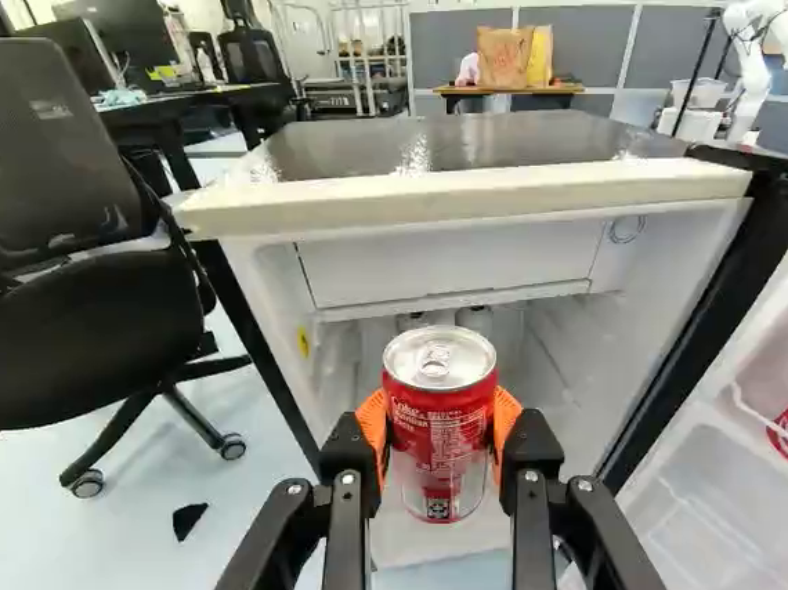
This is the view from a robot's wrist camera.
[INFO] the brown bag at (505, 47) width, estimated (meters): 0.318
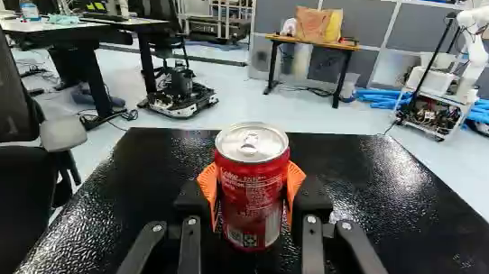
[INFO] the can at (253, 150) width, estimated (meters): 0.046
